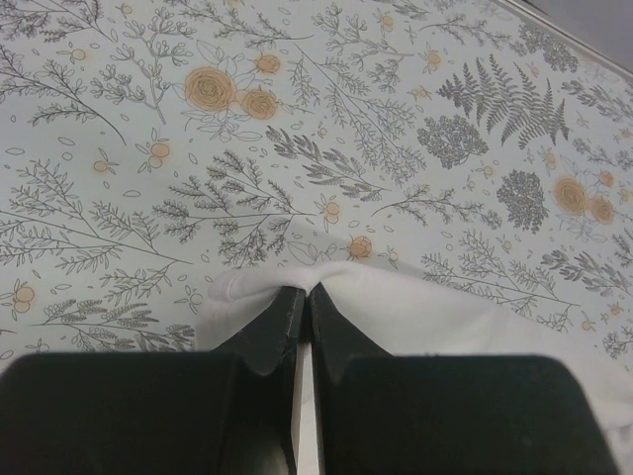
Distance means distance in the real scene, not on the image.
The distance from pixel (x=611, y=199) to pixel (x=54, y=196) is 0.509 metres.
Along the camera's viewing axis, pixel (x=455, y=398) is 0.031 metres out.
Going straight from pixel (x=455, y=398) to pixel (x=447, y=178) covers 0.346 metres.
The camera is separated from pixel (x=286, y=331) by 0.092 metres.
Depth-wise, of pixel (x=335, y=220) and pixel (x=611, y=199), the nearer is pixel (x=335, y=220).
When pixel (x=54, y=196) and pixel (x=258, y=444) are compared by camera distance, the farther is pixel (x=54, y=196).
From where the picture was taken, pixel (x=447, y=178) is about 0.350 metres away.
